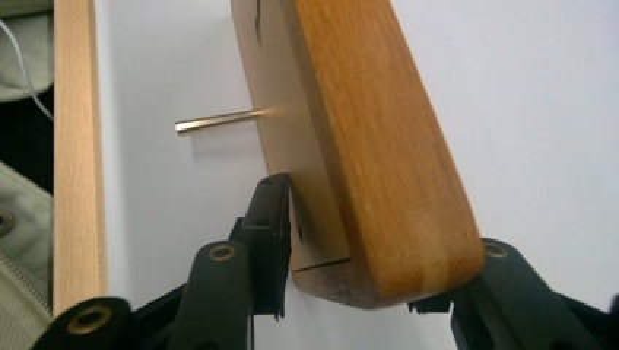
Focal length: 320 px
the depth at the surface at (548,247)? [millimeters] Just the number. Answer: 203
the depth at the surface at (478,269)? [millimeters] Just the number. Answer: 62
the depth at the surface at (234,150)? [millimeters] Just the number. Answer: 182
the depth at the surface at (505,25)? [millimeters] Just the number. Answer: 259
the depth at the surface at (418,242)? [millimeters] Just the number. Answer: 60
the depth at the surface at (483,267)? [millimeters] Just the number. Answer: 67
